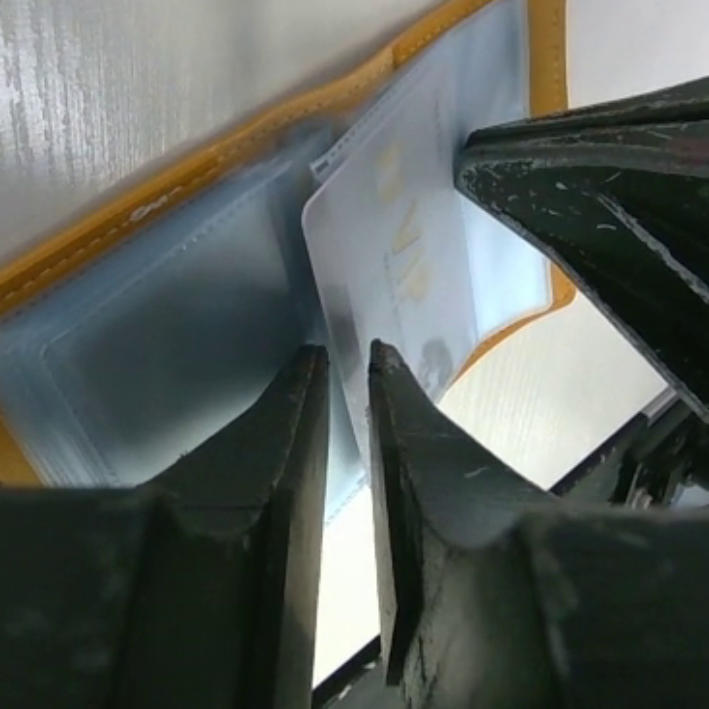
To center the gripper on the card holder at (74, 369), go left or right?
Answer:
left
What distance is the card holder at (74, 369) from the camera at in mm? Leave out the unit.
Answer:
115
